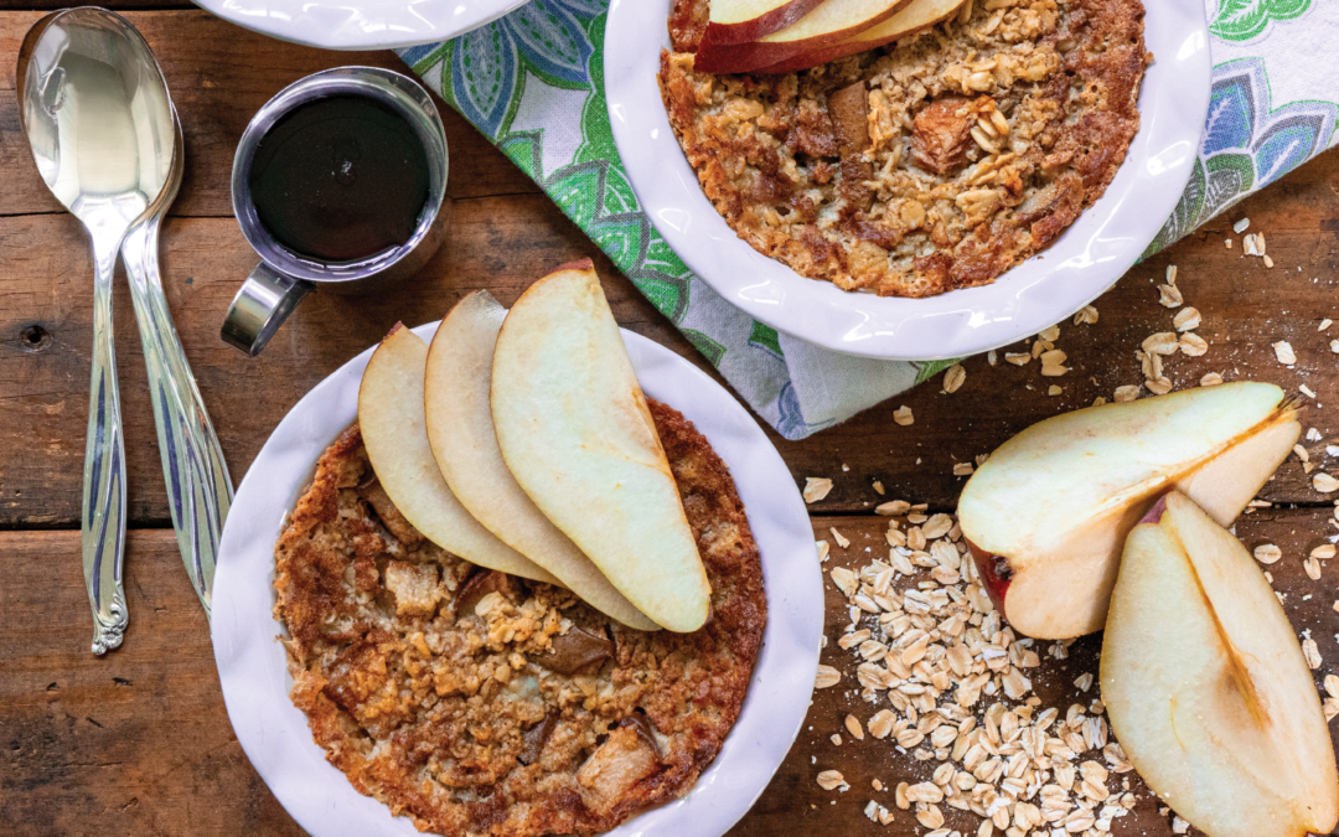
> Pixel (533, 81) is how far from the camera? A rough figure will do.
about 0.33 metres
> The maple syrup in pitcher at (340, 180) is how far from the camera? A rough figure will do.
about 0.32 metres
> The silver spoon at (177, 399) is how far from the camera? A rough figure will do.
about 0.33 metres
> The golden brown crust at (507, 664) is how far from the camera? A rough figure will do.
about 0.30 metres
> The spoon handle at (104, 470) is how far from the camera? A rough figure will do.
about 0.33 metres
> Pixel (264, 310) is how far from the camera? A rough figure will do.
about 0.30 metres
